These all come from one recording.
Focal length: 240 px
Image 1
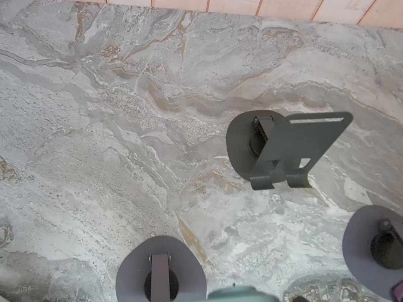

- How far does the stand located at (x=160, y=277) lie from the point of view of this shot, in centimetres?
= 19.9
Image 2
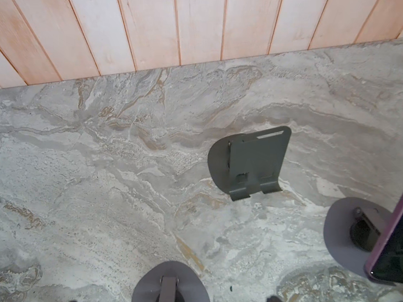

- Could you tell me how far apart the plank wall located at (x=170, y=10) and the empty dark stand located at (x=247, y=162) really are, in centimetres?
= 23.8
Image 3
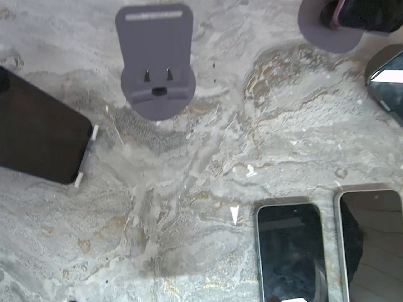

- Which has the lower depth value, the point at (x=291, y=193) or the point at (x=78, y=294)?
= point at (x=78, y=294)
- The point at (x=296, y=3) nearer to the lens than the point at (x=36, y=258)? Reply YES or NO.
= NO
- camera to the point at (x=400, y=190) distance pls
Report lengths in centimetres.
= 30.7
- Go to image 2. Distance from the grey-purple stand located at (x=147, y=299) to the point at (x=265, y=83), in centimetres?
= 32.3
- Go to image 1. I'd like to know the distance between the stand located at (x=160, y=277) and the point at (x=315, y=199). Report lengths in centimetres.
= 18.0
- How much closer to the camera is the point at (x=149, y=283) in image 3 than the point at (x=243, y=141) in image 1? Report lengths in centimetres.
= 4.0
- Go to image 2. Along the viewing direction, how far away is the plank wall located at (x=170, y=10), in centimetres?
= 35.6
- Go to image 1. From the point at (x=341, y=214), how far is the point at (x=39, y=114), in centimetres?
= 34.9
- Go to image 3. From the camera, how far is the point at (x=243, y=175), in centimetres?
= 28.2
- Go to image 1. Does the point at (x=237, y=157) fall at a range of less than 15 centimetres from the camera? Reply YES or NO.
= NO
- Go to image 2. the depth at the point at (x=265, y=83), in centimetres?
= 38.9
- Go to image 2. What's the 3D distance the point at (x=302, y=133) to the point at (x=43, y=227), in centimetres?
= 36.4
